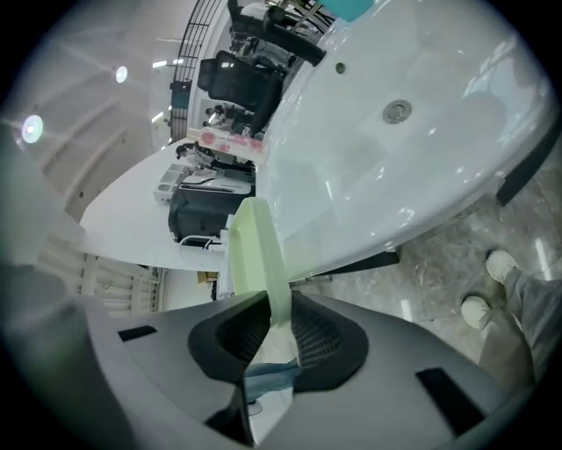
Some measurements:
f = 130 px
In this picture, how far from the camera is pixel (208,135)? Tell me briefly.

Its depth is about 0.26 m.

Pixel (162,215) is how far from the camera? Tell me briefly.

1.85 m or so.

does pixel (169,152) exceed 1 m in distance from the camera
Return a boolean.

true

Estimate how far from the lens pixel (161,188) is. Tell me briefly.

That's 1.89 m.

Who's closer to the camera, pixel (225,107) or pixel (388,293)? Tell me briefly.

It looks like pixel (388,293) is nearer.

